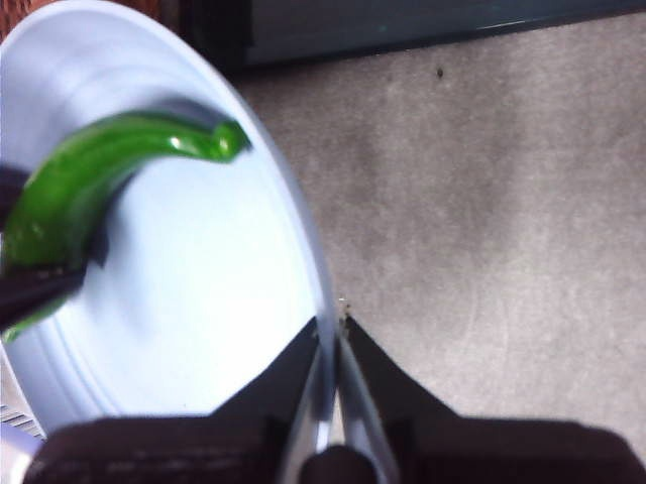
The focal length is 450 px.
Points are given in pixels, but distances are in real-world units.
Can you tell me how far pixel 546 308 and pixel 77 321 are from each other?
8.08 inches

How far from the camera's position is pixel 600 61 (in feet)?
0.56

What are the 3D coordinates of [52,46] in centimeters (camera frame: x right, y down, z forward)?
(-9.3, -6.5, 15.2)

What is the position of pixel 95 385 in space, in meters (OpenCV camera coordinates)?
(-0.106, 0.066, 0.206)

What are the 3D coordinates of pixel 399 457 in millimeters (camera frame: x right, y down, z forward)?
(10, 32, 67)

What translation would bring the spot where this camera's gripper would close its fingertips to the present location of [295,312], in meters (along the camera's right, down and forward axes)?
(-0.012, -0.007, 0.021)

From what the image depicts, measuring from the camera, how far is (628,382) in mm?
175

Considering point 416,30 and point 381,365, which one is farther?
point 416,30

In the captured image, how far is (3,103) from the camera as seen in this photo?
16.9 cm

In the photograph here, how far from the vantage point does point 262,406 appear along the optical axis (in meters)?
0.08

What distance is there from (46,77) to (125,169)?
0.04m

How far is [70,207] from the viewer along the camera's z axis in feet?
0.58

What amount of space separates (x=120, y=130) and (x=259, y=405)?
117 millimetres

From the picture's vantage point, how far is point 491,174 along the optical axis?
19.3cm

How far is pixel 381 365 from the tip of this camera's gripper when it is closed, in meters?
0.03

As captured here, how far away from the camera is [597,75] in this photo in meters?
0.17

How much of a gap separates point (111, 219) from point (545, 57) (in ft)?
0.61

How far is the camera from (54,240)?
0.598 feet

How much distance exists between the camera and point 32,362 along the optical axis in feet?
0.66

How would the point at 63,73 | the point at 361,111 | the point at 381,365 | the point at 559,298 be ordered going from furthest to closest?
the point at 361,111, the point at 559,298, the point at 63,73, the point at 381,365

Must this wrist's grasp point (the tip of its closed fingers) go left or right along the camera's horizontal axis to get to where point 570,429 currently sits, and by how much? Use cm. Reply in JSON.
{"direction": "right", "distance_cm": 2.9}

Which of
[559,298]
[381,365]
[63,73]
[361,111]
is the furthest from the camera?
[361,111]

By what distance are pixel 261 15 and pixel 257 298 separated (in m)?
0.16

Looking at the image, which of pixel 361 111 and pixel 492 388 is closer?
pixel 492 388

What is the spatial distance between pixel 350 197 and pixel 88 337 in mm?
138

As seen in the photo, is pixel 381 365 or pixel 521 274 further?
pixel 521 274

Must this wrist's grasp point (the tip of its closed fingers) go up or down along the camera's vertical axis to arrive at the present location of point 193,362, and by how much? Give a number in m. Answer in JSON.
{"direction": "down", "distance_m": 0.019}
